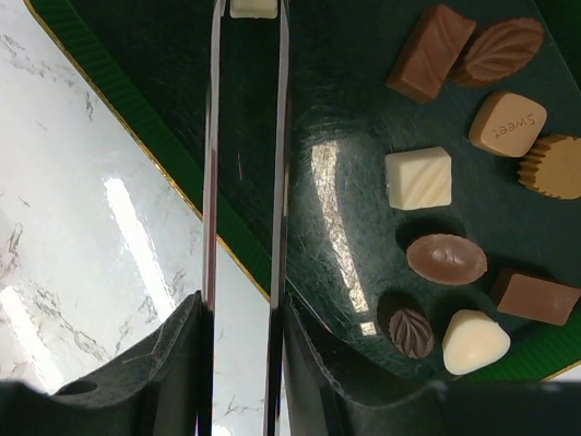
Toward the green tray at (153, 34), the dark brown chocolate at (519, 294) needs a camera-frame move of 17.7 cm left, 12.1 cm up and 1.3 cm back.
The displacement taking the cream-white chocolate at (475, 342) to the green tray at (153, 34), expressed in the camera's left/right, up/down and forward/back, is 15.9 cm left, 14.6 cm up and 2.0 cm back.
